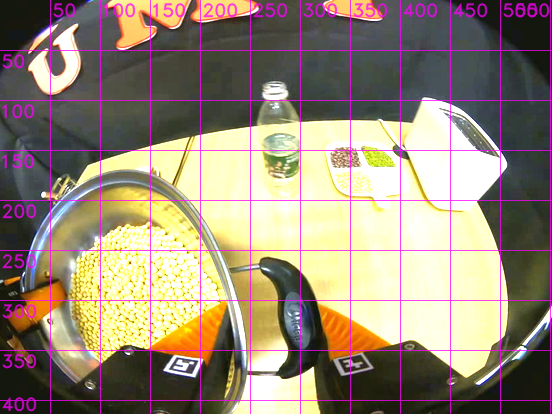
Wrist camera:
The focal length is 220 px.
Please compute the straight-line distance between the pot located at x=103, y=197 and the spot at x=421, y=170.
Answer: 50.3 cm
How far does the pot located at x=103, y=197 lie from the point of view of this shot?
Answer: 15.9 cm
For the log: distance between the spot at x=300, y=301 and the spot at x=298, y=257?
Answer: 19.5 cm
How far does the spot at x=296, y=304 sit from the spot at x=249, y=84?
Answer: 55.9 cm
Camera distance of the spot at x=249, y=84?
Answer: 46.7 cm
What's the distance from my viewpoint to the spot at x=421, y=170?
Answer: 35.3 cm
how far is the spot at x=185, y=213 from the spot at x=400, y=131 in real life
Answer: 59.2 cm
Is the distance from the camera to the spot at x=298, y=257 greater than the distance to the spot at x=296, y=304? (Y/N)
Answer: Y
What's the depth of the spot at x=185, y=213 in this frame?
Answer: 12.9 cm
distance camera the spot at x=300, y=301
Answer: 10.5 cm
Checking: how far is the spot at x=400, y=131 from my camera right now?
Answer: 48.8 cm
